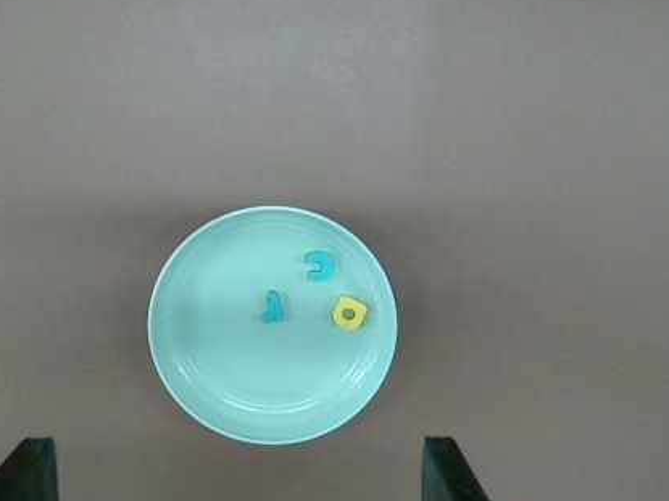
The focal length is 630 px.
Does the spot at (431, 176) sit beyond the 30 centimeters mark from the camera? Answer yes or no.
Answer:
Yes
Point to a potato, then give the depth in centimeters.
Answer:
I can't find the potato in this picture.
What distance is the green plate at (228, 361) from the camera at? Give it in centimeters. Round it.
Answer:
52 centimeters or so.
